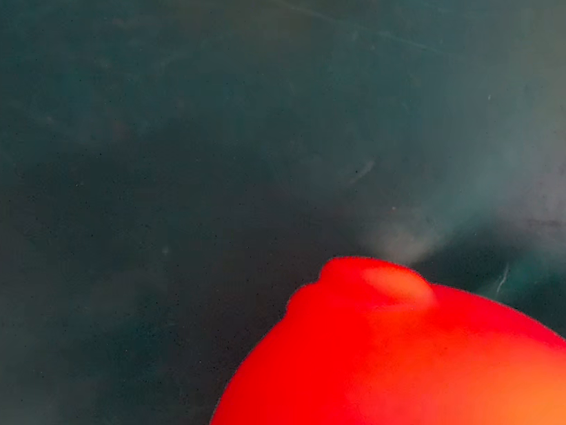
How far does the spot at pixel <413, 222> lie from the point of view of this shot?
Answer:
6.0 in.
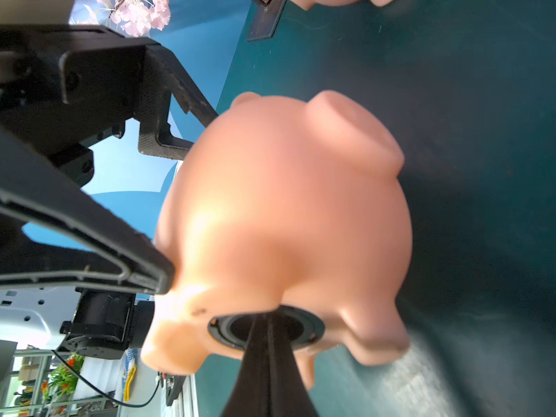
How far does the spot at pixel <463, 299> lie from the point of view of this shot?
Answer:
3.8 in.
